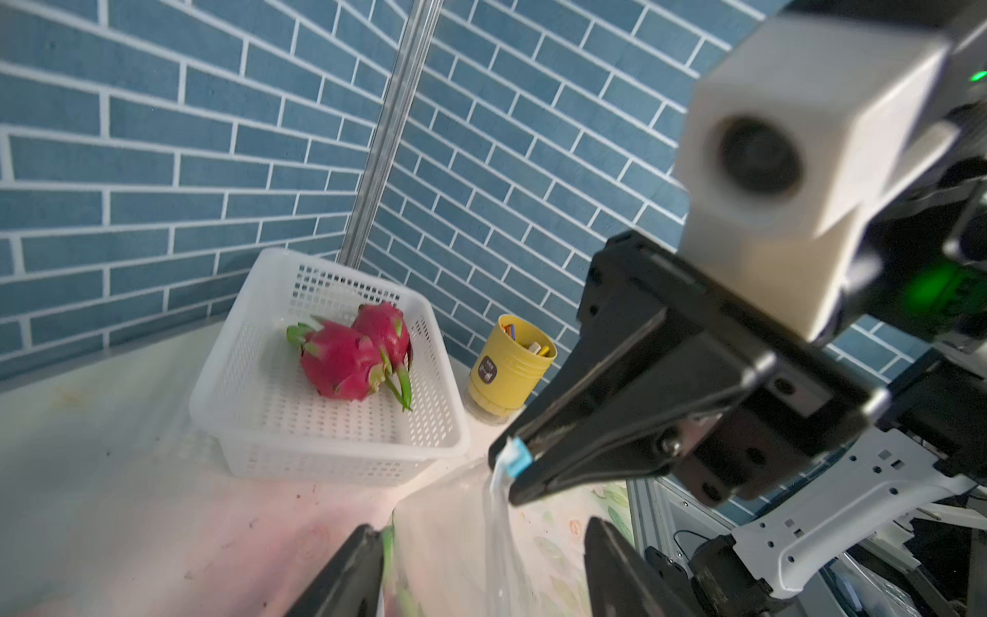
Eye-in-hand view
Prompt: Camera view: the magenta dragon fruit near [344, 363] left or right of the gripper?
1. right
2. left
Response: 2. left

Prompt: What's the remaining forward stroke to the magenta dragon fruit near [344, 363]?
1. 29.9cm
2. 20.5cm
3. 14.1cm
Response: 1. 29.9cm

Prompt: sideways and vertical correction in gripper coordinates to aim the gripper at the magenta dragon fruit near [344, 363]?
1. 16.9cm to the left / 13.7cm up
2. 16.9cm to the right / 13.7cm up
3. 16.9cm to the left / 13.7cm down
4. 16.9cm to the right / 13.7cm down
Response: 3. 16.9cm to the left / 13.7cm down

